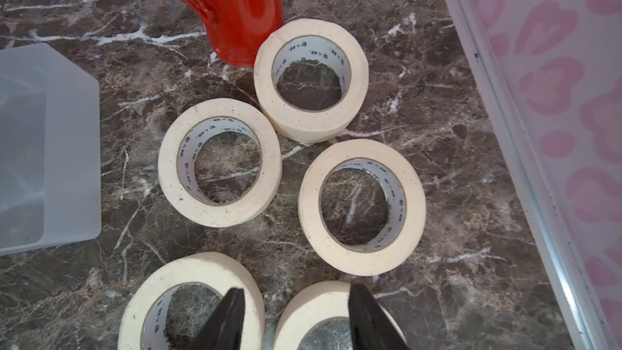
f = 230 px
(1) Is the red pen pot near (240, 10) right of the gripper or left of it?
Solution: Left
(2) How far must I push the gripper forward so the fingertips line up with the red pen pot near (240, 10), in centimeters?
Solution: 17.2 centimetres
